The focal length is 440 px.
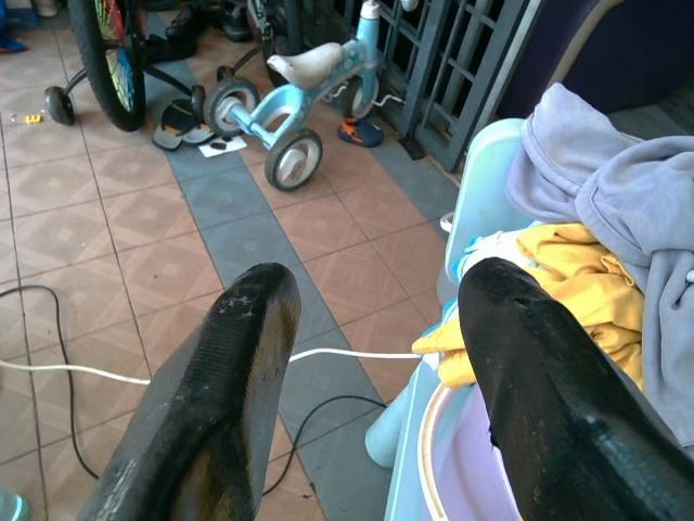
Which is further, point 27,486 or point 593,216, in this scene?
point 27,486

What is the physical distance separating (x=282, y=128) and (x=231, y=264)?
0.390 m

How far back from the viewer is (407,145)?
1.335 metres

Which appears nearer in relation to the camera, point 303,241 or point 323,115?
point 303,241

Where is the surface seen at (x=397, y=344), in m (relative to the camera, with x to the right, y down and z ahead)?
(0.102, 0.182, 0.960)

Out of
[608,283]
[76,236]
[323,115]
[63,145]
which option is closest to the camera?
[608,283]

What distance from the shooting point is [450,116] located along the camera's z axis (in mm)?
1232

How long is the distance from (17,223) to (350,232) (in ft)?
2.572

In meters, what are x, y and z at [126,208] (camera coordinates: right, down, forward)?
(-0.554, -0.130, 1.076)

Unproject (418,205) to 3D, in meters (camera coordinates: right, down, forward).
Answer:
(0.185, -0.153, 1.203)

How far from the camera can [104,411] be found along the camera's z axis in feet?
2.665

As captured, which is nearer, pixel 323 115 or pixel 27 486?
pixel 27 486

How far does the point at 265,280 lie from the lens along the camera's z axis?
0.084 meters

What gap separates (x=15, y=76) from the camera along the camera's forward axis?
1311mm

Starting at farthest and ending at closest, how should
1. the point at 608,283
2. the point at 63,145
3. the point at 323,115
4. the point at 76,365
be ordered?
1. the point at 323,115
2. the point at 63,145
3. the point at 76,365
4. the point at 608,283

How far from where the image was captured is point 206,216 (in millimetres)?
1094

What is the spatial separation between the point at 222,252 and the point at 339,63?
600mm

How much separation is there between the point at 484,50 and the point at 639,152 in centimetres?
95.2

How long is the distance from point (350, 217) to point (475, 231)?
0.744 metres

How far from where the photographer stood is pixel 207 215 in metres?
1.094

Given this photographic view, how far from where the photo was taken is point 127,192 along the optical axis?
1104 millimetres

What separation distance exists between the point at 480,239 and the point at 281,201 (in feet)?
2.768

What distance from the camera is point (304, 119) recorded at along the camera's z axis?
3.874ft
